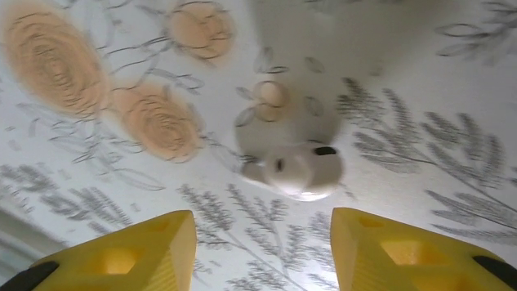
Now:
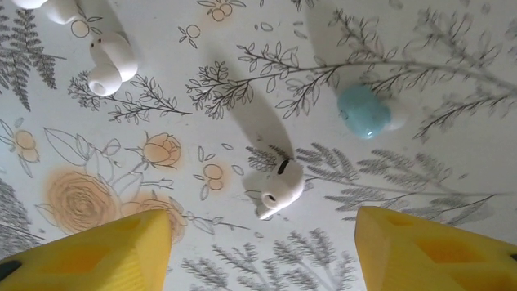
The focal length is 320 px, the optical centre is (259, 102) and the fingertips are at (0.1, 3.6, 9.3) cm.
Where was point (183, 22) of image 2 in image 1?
out of view
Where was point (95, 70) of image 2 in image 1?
out of view
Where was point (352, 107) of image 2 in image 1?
out of view
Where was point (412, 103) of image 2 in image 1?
out of view
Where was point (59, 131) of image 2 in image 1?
out of view
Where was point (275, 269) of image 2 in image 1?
[301, 238]
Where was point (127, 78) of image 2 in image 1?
out of view
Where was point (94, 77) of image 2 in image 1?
out of view
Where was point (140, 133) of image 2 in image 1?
out of view
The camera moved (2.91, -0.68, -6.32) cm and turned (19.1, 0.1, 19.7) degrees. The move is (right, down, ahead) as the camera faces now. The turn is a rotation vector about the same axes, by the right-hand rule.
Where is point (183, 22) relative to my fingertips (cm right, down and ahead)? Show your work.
Same point in image 1: out of view, so can't triangulate
Estimated depth: about 13.3 cm
Right of the camera = (x - centre x) * depth / focal length = (183 - 259) * 13.3 / 320 = -3.2 cm
Down from the camera = (y - centre y) * depth / focal length = (22 - 102) * 13.3 / 320 = -3.3 cm
From the fingertips = (right, down, depth) - fingertips = (-3.2, -3.3, 13.3) - (0.1, 3.6, 9.3) = (-3.3, -6.9, 4.0) cm
Between the fingers? no
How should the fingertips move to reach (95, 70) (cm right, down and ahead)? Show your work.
Same point in image 1: out of view, so can't triangulate
Estimated depth: about 12.4 cm
Right of the camera = (x - centre x) * depth / focal length = (95 - 259) * 12.4 / 320 = -6.4 cm
Down from the camera = (y - centre y) * depth / focal length = (70 - 102) * 12.4 / 320 = -1.2 cm
From the fingertips = (right, down, depth) - fingertips = (-6.4, -1.2, 12.4) - (0.1, 3.6, 9.3) = (-6.5, -4.8, 3.1) cm
Between the fingers? no
